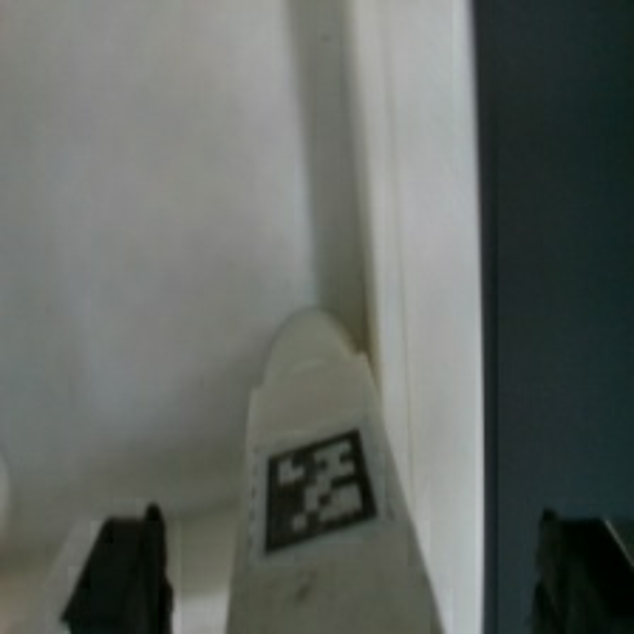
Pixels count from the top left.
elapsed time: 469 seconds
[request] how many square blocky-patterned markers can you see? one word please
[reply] one
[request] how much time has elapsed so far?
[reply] 469 seconds have elapsed.
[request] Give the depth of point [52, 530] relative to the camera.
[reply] 142 millimeters.
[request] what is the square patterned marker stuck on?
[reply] the pale piece with a rounded tip
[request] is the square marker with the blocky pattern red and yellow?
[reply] no, it's black and white
